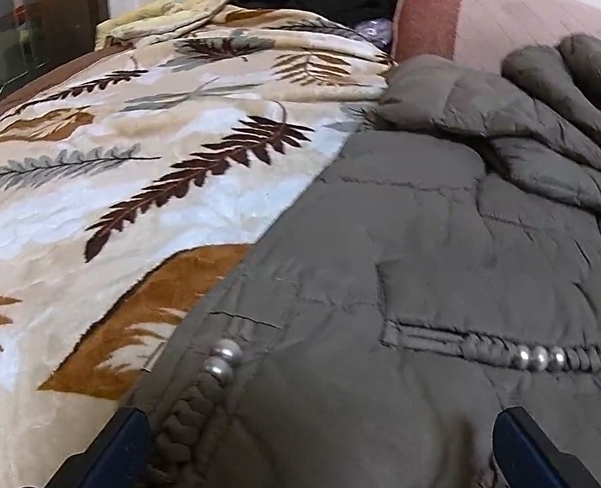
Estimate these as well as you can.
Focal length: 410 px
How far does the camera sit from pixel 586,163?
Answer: 25.1 centimeters
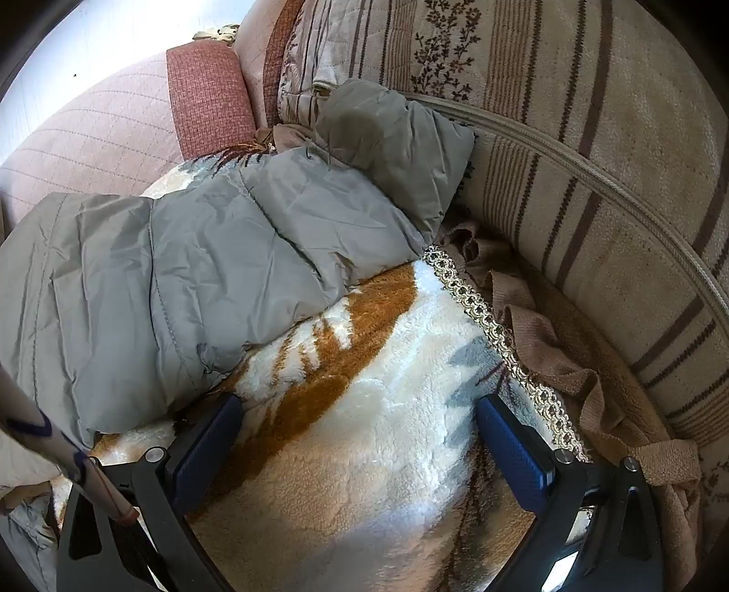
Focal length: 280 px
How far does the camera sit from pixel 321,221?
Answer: 13.9 centimeters
